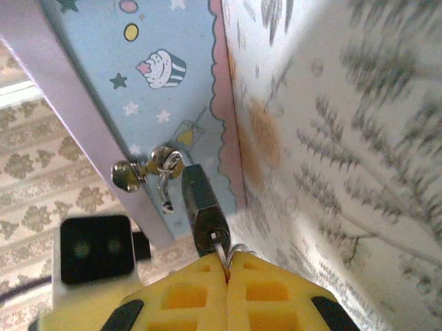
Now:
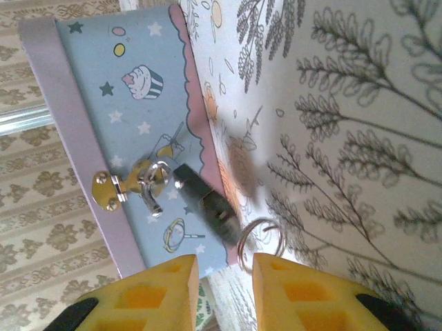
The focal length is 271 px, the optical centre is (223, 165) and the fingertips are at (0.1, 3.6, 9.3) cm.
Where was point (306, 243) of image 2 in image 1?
[343, 228]
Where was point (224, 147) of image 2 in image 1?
[245, 113]
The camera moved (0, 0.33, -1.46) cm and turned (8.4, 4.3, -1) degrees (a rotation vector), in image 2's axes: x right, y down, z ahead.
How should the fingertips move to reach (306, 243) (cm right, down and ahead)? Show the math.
Same point in image 1: (343, 228)
Lens distortion: small
Corrected for the turn = (343, 228) rotated by (-8.4, -4.3, 1) degrees = (323, 271)
Disparity in y = 271 - 243 = 28 px
Pixels from centre = 271 - 165 = 106 px
Depth = (focal length * move down - pixels from centre * move ahead) / disparity = (271 * 0.33 - 106 * (-1.46)) / 28 = (89.43 - (-154.76)) / 28 = 244.19 / 28 = 8.7 cm
Right of the camera = (x - centre x) * depth / focal length = (306 - 223) * 8.7 / 271 = 2.7 cm
Down from the camera = (y - centre y) * depth / focal length = (243 - 165) * 8.7 / 271 = 2.5 cm
From the fingertips = (right, down, depth) - fingertips = (2.7, 2.5, 8.7) - (0.1, 3.6, 9.3) = (2.6, -1.1, -0.6) cm
Would closing now pinch that exact spot? maybe
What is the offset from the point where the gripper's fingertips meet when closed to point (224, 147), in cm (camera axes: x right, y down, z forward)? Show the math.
Same point in image 1: (245, 113)
Lens distortion: small
Corrected for the turn = (245, 113) rotated by (-8.4, -4.3, 1) degrees = (225, 154)
Disparity in y = 154 - 147 = 7 px, too small to triangulate
Estimated depth ≈ 14.2 cm
Right of the camera = (x - centre x) * depth / focal length = (224 - 223) * 14.2 / 271 = 0.1 cm
Down from the camera = (y - centre y) * depth / focal length = (147 - 165) * 14.2 / 271 = -0.9 cm
From the fingertips = (right, down, depth) - fingertips = (0.1, -0.9, 14.2) - (0.1, 3.6, 9.3) = (0.0, -4.5, 4.9) cm
Would closing now pinch that exact spot? no
